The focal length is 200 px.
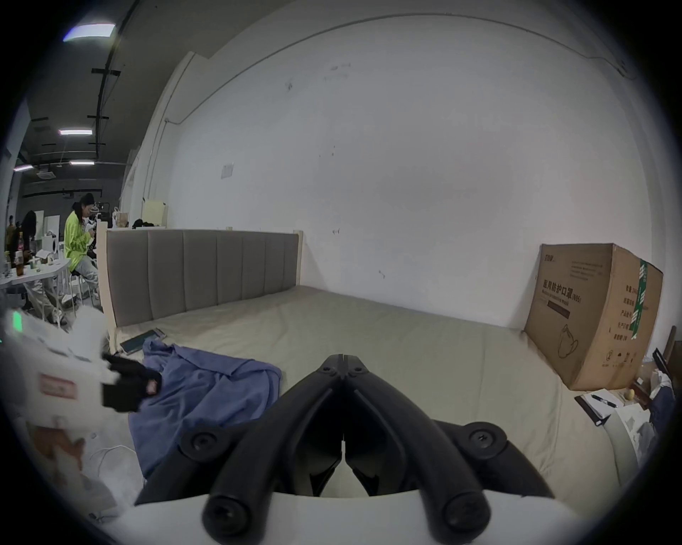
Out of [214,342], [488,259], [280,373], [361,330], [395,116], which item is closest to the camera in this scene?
[280,373]

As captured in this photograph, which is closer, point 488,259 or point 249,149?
point 488,259

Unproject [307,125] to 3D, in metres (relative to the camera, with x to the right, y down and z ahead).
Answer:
(-0.260, -1.152, 1.292)

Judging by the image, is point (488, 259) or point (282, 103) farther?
point (282, 103)

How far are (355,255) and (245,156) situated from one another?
1496mm

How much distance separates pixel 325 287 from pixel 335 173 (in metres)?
0.780

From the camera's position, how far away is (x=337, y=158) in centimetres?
122.0

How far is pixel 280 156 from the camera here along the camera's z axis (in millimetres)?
1428

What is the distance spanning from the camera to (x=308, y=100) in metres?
1.261

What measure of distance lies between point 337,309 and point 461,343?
1.934 ft

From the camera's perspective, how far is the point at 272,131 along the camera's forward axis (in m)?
1.449

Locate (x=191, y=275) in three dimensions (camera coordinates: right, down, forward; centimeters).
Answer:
(-62.6, 1.1, 69.8)

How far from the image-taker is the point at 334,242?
1.301m

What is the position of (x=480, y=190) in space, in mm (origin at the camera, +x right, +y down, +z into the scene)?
(764, -449, 872)

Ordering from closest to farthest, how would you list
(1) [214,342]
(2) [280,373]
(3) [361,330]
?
(2) [280,373], (1) [214,342], (3) [361,330]

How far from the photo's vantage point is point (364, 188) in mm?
1170

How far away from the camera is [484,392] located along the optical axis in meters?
0.392

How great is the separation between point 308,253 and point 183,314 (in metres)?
0.906

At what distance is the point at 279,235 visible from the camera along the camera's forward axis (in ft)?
3.841

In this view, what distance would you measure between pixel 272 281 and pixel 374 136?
1.120 metres

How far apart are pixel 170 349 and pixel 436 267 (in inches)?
47.59

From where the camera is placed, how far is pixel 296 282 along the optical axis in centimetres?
141.4
